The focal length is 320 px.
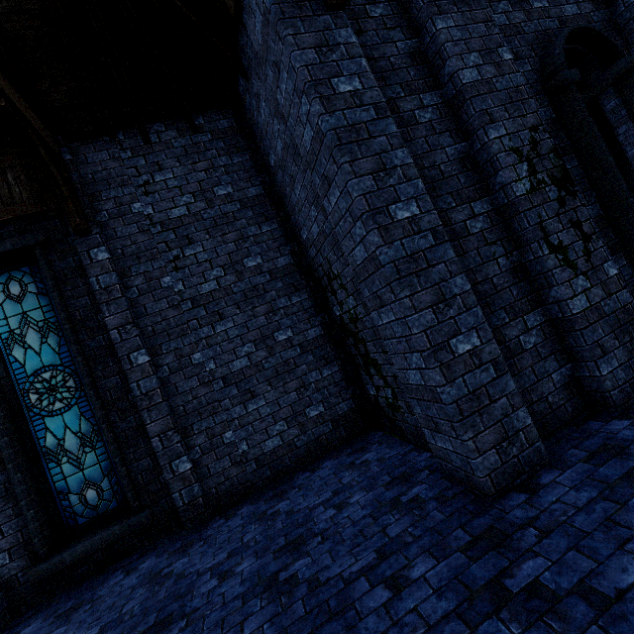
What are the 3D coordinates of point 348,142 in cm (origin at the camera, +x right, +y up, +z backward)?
(32, 180, -326)

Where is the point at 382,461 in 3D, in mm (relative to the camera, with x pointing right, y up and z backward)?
(978, -2140, -4707)

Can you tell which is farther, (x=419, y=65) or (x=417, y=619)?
(x=419, y=65)

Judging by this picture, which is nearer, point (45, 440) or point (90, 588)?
point (90, 588)

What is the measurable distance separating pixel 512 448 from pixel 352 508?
6.41ft

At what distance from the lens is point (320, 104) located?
325cm

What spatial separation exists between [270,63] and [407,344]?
12.1 feet

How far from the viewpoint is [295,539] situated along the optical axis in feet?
12.2

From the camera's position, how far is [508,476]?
3070 millimetres

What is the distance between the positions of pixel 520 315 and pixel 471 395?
4.47 ft

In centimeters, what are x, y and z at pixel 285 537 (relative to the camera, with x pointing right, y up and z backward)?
(-38, -266, -383)

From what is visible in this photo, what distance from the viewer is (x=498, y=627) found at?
6.39 feet

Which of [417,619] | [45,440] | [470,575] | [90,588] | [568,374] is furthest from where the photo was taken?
[45,440]

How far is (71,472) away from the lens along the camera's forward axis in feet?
17.6

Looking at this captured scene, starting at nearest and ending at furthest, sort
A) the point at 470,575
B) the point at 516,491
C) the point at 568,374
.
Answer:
1. the point at 470,575
2. the point at 516,491
3. the point at 568,374

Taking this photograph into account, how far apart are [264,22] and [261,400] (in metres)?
5.37

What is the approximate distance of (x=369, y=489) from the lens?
4082 mm

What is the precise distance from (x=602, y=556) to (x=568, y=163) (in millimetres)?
4577

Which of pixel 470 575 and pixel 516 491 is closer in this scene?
pixel 470 575

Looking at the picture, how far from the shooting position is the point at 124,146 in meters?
5.98

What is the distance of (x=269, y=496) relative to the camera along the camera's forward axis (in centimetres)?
513

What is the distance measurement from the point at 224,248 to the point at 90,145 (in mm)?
3026

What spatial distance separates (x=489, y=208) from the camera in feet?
12.8
